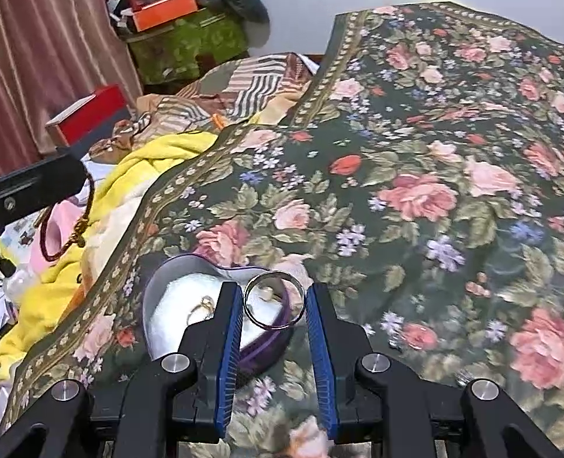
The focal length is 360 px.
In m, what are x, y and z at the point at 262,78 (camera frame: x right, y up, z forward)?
(-0.060, 0.465, 1.052)

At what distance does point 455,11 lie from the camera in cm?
63.9

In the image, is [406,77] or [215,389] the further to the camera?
[406,77]

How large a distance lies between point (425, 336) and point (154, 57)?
1.727 m

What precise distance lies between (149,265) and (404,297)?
0.698 ft

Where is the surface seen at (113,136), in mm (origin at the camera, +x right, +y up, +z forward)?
(-464, 251, 896)

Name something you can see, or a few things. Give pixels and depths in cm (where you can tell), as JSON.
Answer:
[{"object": "silver bangle", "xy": [272, 302]}, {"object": "thin gold ring", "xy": [204, 305]}, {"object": "dark green floral bedspread", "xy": [485, 200], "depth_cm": 25.6}, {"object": "necklace", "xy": [69, 230]}, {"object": "box", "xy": [174, 287], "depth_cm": 25.0}]

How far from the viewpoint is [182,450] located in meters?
0.184

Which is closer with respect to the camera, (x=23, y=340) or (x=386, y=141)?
(x=386, y=141)

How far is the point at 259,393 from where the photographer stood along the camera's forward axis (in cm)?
21.1

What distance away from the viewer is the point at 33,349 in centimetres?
30.4

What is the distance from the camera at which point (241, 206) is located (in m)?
0.334

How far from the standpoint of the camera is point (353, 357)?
0.085m

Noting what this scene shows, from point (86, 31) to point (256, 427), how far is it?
1919mm

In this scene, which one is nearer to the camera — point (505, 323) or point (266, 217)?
point (505, 323)

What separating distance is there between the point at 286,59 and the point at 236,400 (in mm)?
1046

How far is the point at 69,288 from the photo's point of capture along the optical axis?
0.416m

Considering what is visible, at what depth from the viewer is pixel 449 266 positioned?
234 millimetres
